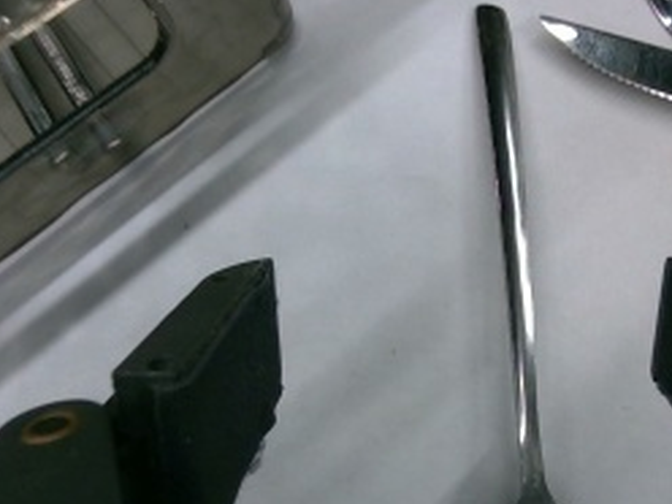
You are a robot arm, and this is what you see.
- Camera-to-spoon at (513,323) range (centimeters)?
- 15.1 centimeters.
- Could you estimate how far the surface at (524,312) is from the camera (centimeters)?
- 15.1 centimeters.
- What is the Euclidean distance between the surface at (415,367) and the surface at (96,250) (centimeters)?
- 8.9 centimeters.
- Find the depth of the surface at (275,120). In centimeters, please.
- 16.7 centimeters.
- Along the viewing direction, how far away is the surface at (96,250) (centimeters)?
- 16.4 centimeters.
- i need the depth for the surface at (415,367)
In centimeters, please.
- 15.2 centimeters.
